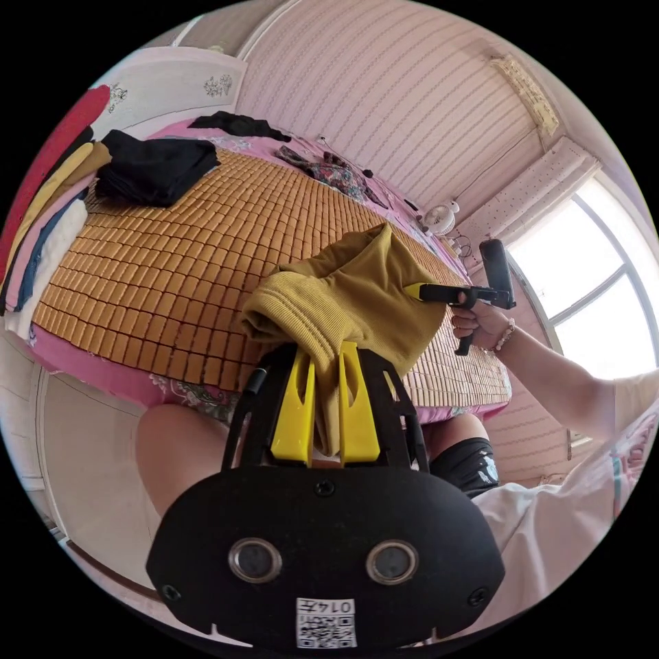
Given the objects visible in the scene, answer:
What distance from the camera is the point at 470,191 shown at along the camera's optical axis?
1.406m

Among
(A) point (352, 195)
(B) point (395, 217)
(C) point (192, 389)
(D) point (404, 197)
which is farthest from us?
(D) point (404, 197)

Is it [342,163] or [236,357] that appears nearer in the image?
[236,357]

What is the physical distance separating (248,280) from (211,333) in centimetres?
11.5

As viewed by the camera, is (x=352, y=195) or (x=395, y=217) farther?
(x=395, y=217)

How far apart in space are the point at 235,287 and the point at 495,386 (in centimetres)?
109.0

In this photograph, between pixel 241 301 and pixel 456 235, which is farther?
pixel 456 235

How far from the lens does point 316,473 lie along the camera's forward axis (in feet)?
0.161

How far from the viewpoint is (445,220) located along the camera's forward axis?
1.018m

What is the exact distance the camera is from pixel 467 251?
1670 mm

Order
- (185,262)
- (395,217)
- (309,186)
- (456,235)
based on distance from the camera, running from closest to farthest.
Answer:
(185,262) < (309,186) < (395,217) < (456,235)

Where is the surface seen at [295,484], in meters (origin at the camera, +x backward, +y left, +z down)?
(-0.045, 0.011, 0.043)

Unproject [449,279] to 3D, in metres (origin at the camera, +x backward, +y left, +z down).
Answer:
(-0.925, -0.642, -0.306)

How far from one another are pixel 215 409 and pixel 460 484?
1.564 feet

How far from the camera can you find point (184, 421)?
194 millimetres

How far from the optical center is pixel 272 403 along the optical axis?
77 mm

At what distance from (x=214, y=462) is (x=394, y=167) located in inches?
88.65

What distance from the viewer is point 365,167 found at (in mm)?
1394

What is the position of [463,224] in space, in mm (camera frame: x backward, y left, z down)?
(-1724, -1519, -1288)

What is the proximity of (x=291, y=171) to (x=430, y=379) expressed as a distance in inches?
35.27

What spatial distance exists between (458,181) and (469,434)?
2302 mm

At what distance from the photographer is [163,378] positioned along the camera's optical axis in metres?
0.192

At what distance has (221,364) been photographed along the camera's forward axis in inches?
9.19
